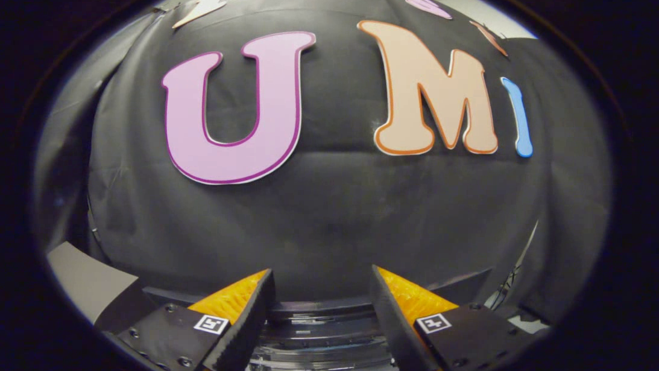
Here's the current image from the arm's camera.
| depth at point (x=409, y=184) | 31.5 centimeters |
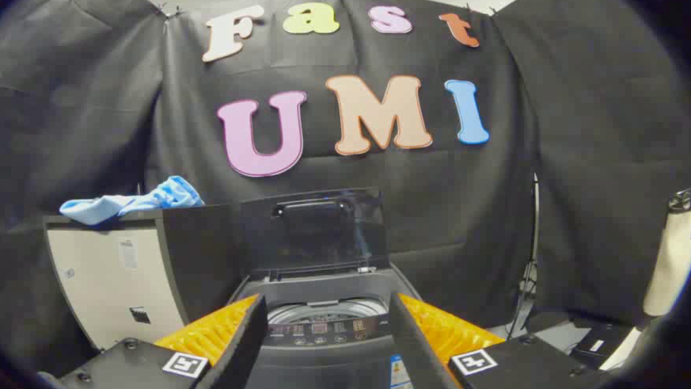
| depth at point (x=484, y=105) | 85.2 centimeters |
